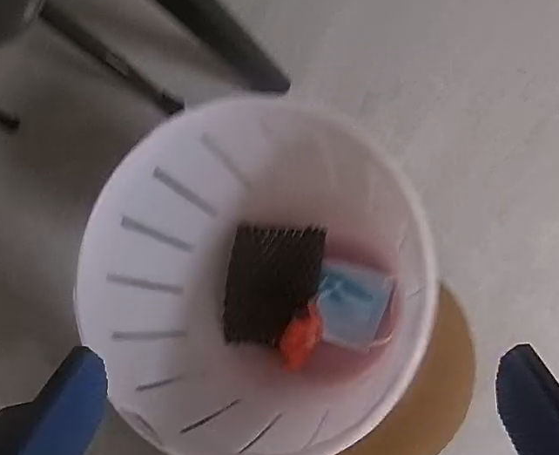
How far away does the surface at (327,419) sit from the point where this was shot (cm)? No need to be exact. 38
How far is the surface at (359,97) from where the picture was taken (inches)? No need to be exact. 34
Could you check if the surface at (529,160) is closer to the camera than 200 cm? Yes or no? Yes
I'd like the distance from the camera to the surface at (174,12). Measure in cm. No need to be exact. 61
